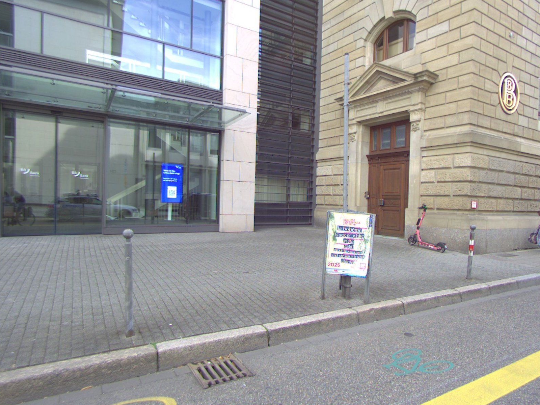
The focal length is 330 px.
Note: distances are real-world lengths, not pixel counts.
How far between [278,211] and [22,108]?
349 inches

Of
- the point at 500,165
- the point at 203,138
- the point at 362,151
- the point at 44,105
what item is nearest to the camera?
the point at 44,105

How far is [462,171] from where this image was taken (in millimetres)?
9369

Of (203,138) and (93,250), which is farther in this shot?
(203,138)

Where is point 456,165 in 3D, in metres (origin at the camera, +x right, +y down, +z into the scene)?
(5.36, -1.01, 9.56)

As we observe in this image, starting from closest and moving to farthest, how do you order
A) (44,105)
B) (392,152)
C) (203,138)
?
(44,105) < (392,152) < (203,138)

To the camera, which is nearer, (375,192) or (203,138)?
(375,192)

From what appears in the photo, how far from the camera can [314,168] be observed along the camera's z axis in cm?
1421

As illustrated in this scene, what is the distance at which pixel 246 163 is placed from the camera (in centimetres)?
1167

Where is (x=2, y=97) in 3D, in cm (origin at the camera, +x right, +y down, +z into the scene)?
(-660, -251, 820)

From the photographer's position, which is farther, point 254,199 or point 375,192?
point 254,199

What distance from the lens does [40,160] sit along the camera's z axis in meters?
23.4

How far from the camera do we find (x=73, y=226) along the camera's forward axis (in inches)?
372

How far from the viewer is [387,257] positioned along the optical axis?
787cm

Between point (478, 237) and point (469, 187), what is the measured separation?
1.43 metres

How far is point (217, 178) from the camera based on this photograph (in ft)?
37.4

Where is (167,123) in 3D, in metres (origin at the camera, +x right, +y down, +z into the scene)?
(-3.30, -2.45, 10.70)

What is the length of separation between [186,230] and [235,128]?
3.72 metres

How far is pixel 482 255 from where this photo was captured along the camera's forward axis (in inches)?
343

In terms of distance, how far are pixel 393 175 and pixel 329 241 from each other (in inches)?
316

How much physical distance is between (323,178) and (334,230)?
30.6 ft

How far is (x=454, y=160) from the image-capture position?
952 cm

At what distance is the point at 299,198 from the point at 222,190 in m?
4.72
